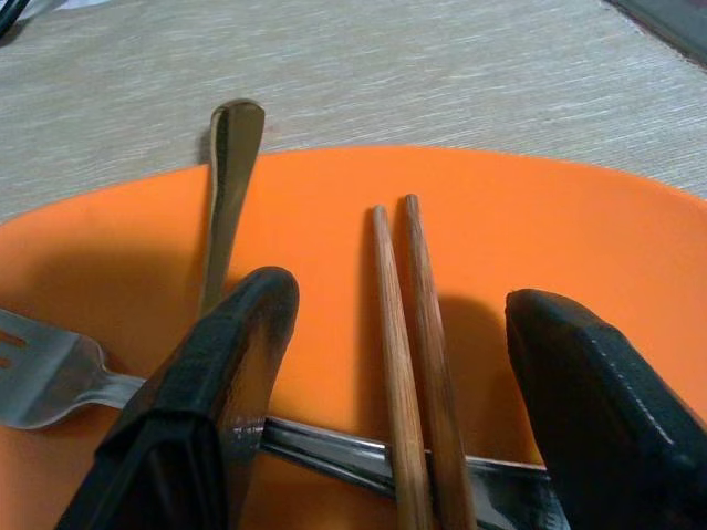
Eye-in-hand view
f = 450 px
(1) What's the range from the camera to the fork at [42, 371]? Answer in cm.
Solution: 11.5 centimeters
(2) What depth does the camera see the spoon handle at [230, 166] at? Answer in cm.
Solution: 15.1 centimeters
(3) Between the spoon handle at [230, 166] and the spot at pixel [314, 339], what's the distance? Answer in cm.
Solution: 7.1 centimeters
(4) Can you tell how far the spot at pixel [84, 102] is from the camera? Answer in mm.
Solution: 217 millimeters
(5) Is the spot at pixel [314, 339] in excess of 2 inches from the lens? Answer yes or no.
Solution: yes
